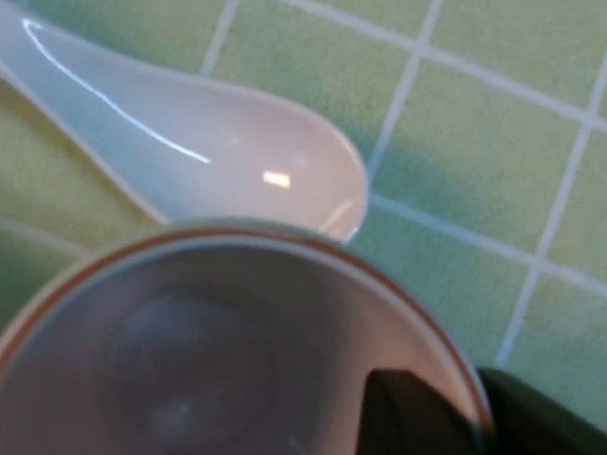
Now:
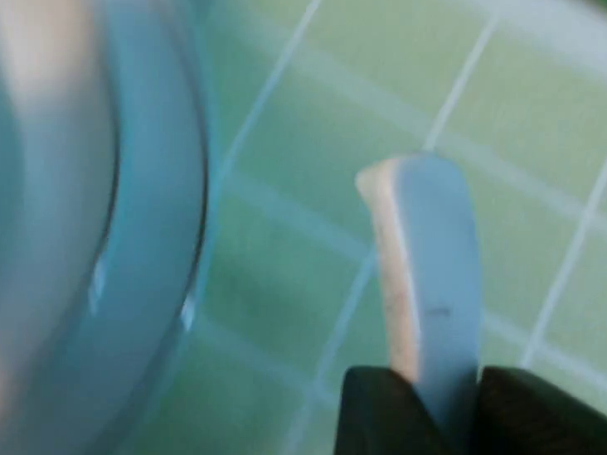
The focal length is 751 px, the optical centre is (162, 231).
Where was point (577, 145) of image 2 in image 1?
out of view
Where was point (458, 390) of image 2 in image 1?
on the gripper
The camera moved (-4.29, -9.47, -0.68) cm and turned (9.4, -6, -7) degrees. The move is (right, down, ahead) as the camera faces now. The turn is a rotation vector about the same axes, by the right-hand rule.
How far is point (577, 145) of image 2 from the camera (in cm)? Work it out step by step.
In image 1: out of view, so can't triangulate
Estimated depth ≈ 21.8 cm
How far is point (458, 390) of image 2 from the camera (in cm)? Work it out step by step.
In image 1: it moves with the camera, so can't triangulate
Estimated depth ≈ 10.4 cm
